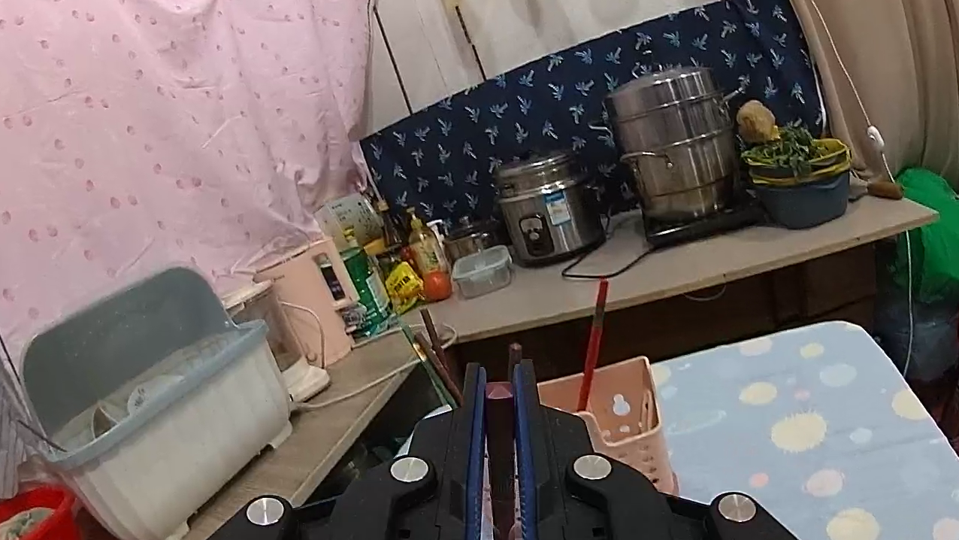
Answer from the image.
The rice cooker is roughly 23.9 centimetres across.
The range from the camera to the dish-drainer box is 43.1 centimetres.
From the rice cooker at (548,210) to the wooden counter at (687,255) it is 35.7 centimetres.
